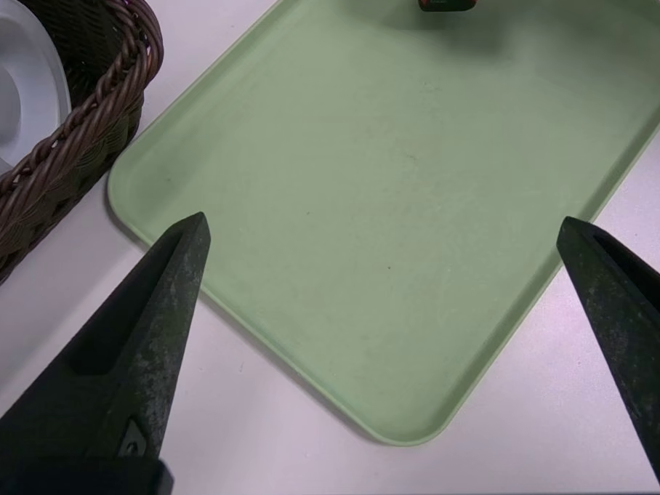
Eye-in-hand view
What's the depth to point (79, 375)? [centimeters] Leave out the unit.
7.4
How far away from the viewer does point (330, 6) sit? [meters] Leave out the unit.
0.351
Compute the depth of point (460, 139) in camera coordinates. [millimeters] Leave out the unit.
330
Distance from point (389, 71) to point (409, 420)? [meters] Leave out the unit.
0.242
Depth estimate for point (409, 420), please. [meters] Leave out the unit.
0.290
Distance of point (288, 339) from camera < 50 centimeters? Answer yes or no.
Yes
